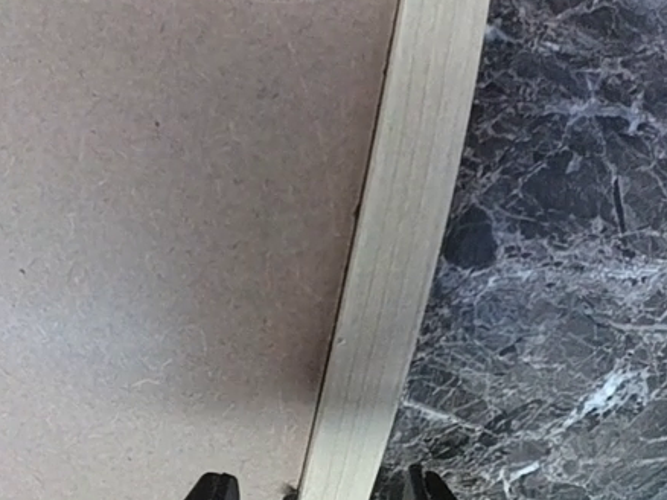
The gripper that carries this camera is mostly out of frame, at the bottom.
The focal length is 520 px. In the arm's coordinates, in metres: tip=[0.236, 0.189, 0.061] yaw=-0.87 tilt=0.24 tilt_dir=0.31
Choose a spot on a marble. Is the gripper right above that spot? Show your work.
Marble: at (611, 397)
Spot straight below the gripper: (309, 421)
Error right in the image ≈ 0.106 m
Error up in the image ≈ -0.019 m, ignoring height (the point only appears above the landing spot because of the viewpoint)
Image right, in the arm's axes = (cos(yaw), sin(yaw)) = (cos(-0.87), sin(-0.87)) = (0.645, -0.764)
Image up, in the arm's axes = (-sin(yaw), cos(yaw)) = (0.764, 0.645)
Move = error right · image right + error up · image up = 0.106 · (0.645, -0.764) + (-0.019) · (0.764, 0.645) = (0.054, -0.093) m
Target = tip + move = (0.236, 0.189) + (0.054, -0.093) = (0.290, 0.096) m
Length of the move = √(0.054² + (-0.093)²) = 0.108 m
Lined up (within 0.02 m)? 0.108 ≥ 0.02, so no
